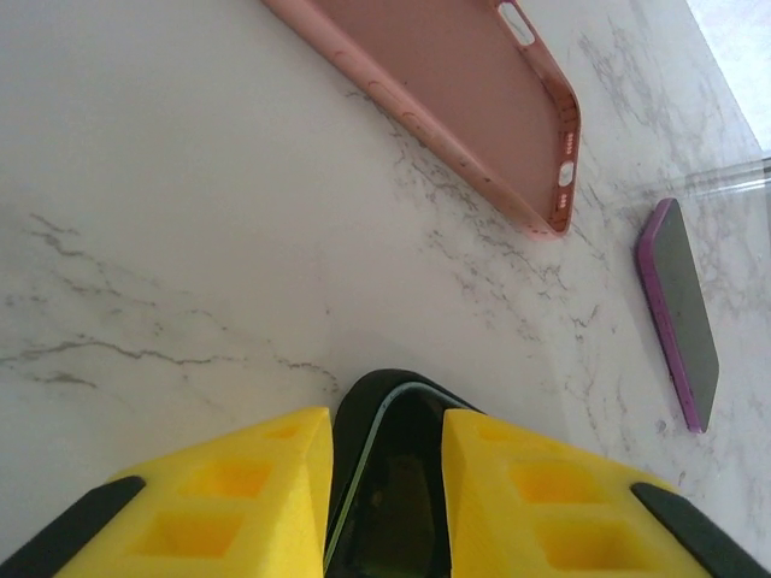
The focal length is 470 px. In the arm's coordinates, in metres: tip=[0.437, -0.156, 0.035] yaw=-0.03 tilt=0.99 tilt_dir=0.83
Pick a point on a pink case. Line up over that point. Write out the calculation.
Pink case: at (458, 72)
Going straight down, the gripper lands at: (345, 427)
Offset right in the image ≈ 0.050 m
Offset up in the image ≈ 0.114 m
Image right, in the arm's axes = (cos(yaw), sin(yaw)) = (cos(-0.03), sin(-0.03)) = (1.000, -0.030)
Image up, in the arm's axes = (-sin(yaw), cos(yaw)) = (0.030, 1.000)
Move = offset right × image right + offset up × image up = 0.050 × (1.000, -0.030) + 0.114 × (0.030, 1.000) = (0.053, 0.113) m
New position = tip + move = (0.437, -0.156) + (0.053, 0.113) = (0.490, -0.043) m
Distance to move = √(0.053² + 0.113²) = 0.125 m
Lined up to begin with (within 0.02 m)? 0.125 ≥ 0.02, so no
